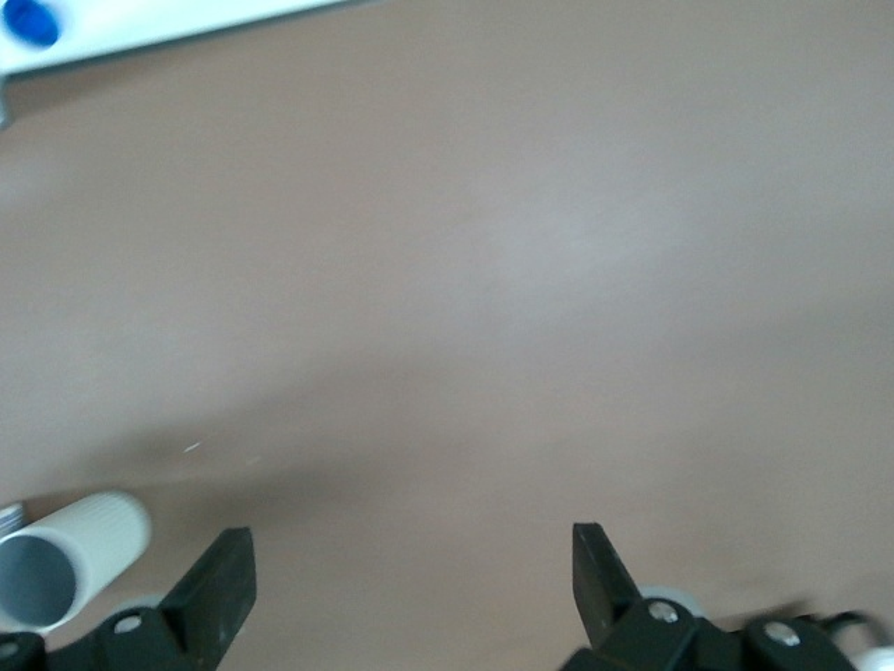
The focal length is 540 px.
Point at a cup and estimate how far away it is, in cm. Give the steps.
Pixel: (60, 559)
Edge pixels: (49, 516), (89, 599)
Size in pixels = √((89 − 49)² + (599 − 516)²) = 92 px
Real size ≈ 7.6 cm
Distance = focal length × real size / size in pixels = 540 × 7.6 / 92 = 44.6 cm
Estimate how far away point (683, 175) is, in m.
0.508
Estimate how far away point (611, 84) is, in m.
0.502
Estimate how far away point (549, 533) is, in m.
0.528
